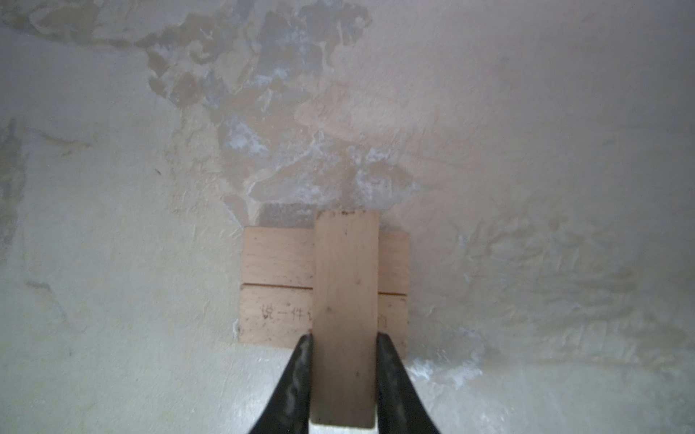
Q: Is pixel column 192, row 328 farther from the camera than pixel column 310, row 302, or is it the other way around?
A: pixel column 192, row 328
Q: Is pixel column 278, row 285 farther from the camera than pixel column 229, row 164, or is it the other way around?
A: pixel column 229, row 164
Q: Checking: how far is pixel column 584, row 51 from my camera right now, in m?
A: 0.115
